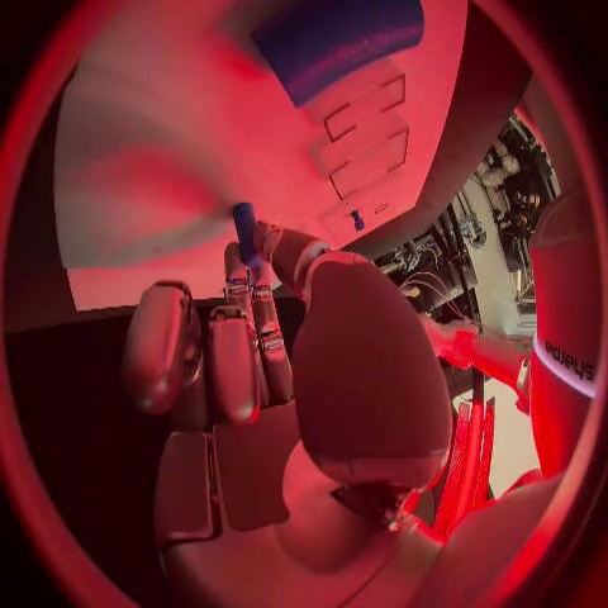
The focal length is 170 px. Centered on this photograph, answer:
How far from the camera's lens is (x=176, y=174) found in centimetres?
7.5

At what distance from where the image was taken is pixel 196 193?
0.095 meters

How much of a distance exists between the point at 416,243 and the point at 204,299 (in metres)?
1.435

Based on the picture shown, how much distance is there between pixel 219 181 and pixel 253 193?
0.031 m

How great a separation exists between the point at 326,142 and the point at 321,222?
0.338ft

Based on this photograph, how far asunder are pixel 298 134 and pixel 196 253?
13.2 centimetres

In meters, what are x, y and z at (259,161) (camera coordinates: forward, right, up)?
(0.098, -0.028, 0.077)

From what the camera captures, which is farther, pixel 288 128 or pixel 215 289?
pixel 215 289

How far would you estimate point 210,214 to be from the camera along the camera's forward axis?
12.0 centimetres

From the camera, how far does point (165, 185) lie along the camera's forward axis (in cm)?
7.6

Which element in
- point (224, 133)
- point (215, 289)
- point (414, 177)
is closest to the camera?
point (224, 133)

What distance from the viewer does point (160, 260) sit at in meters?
0.129

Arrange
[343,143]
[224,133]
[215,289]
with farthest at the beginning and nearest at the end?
[215,289] > [343,143] > [224,133]

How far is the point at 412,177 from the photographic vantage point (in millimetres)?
176

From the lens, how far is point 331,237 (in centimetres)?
26.0

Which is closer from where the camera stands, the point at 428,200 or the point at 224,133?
the point at 224,133

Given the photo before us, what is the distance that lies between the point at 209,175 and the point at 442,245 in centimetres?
79.5

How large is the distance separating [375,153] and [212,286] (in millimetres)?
249

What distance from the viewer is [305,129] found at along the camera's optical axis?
0.289 feet

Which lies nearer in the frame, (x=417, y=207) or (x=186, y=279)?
(x=186, y=279)

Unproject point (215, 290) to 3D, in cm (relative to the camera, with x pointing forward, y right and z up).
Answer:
(26.1, -13.9, 1.7)

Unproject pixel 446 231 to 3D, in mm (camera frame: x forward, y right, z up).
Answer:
(481, 555, 220)

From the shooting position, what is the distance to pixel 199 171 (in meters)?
0.083
